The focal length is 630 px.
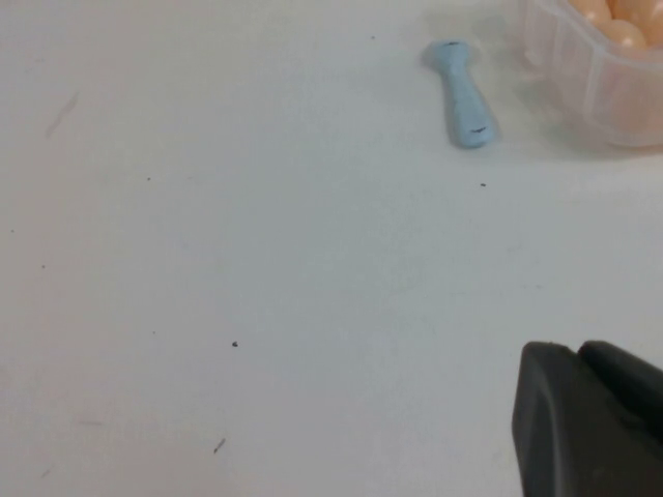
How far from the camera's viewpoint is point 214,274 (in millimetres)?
334

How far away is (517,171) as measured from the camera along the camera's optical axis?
374mm

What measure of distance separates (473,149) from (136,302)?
0.221m

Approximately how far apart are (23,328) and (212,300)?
0.314 ft

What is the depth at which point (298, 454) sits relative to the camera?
0.250 meters

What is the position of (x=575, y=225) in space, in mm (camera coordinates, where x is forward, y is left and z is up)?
(333, -127, 15)

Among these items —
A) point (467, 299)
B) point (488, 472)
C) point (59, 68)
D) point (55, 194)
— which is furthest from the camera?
point (59, 68)

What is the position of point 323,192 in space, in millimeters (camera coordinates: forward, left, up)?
(379, 6, 38)

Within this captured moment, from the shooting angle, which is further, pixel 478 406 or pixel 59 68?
pixel 59 68

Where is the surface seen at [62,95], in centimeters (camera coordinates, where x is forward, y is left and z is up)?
(50.5, 21.6, 12.6)

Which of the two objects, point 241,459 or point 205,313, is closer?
point 241,459

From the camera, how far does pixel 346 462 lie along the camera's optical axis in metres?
0.245

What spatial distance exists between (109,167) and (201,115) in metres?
0.080

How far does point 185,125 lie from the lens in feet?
1.488

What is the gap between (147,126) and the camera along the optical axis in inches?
17.98

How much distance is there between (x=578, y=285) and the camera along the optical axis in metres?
0.302

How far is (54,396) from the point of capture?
11.24 inches

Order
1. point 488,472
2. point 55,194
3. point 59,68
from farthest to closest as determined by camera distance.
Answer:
point 59,68 → point 55,194 → point 488,472

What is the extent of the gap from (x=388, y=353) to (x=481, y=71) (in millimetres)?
277

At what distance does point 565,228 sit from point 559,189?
3.3 cm

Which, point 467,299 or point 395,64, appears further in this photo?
point 395,64

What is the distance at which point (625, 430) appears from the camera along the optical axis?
0.263 ft

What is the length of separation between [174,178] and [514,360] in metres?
0.242
